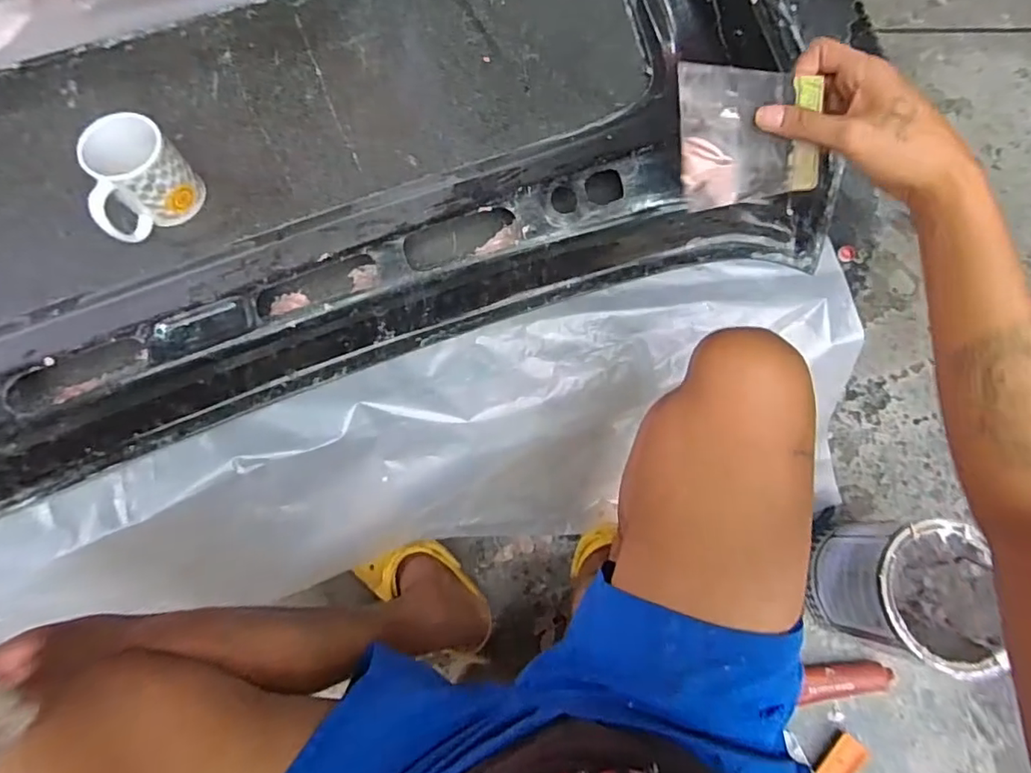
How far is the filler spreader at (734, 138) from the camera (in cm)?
43.9
